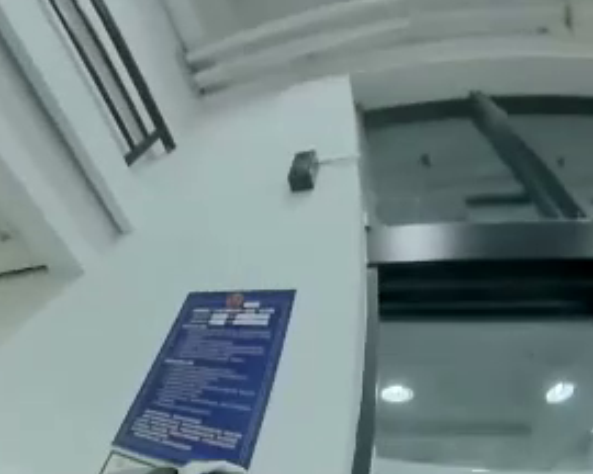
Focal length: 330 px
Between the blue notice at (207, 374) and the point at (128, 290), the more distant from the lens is the point at (128, 290).
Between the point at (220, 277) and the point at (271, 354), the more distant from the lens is the point at (220, 277).
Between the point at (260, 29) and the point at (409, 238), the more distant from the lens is the point at (260, 29).
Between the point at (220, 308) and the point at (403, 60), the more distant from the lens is the point at (403, 60).
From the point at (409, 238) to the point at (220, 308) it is 82.0cm.
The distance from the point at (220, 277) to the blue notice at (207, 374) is 32.9cm.
